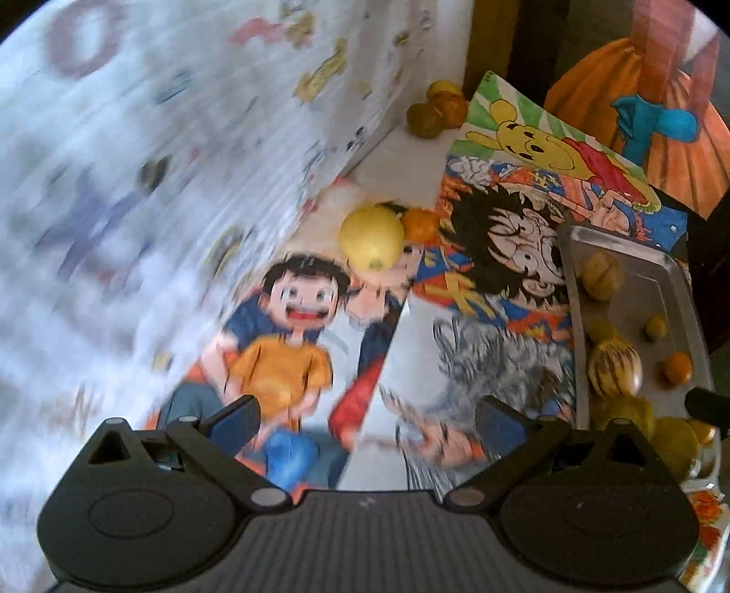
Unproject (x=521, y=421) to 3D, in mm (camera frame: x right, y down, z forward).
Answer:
(48, 33, 95)

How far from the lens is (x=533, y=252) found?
316 millimetres

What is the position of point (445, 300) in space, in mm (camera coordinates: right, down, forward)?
(65, -14, 275)

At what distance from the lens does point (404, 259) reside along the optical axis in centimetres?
30.6

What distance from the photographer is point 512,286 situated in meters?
0.293

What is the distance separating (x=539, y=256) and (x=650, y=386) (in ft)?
0.583

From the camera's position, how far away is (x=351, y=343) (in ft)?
0.844

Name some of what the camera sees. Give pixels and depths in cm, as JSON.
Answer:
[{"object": "yellow lemon", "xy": [372, 244], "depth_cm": 26.3}, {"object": "small orange", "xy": [421, 225], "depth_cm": 30.4}]

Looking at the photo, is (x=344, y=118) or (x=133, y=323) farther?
(x=344, y=118)

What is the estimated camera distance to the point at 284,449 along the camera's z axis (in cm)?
20.8

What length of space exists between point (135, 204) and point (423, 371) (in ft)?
0.681

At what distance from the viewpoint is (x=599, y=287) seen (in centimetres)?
26.9

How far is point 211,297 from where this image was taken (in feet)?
0.624

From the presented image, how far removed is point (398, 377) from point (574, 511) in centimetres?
18.9

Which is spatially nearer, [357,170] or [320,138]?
[320,138]

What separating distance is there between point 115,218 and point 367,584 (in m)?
0.152

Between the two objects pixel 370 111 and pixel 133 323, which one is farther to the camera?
pixel 370 111

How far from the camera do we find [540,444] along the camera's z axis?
76 millimetres
